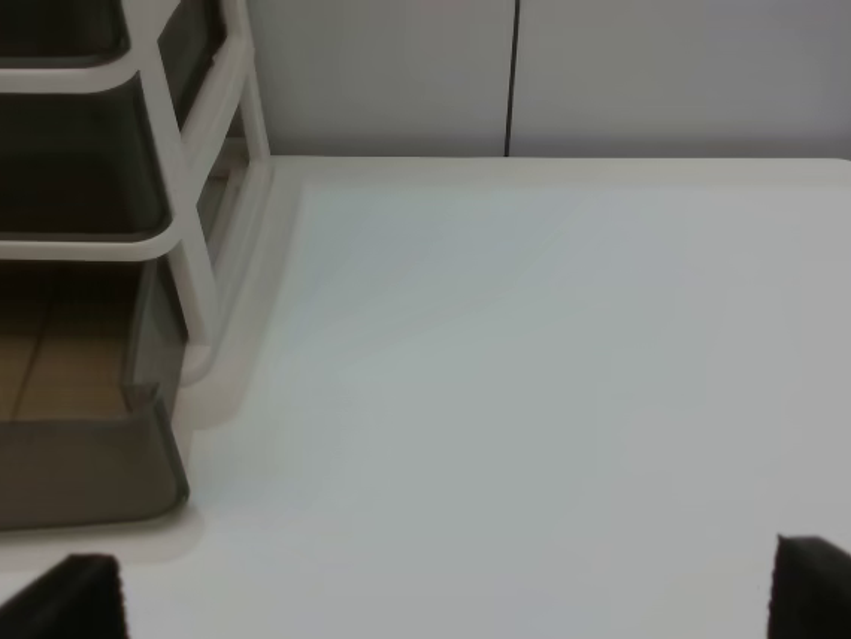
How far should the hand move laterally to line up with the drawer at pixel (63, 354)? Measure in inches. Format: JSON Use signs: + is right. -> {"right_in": -7.0}
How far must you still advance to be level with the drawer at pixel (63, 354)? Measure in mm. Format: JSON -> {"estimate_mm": 344}
